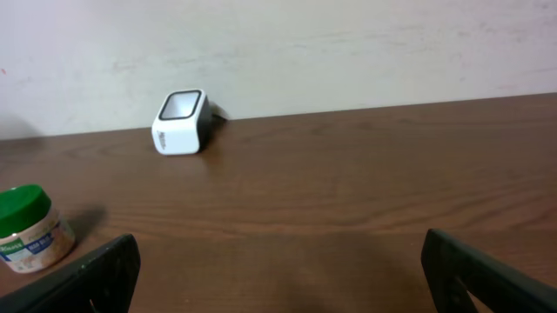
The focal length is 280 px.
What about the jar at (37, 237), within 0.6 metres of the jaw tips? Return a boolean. true
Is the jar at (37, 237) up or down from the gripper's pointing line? down
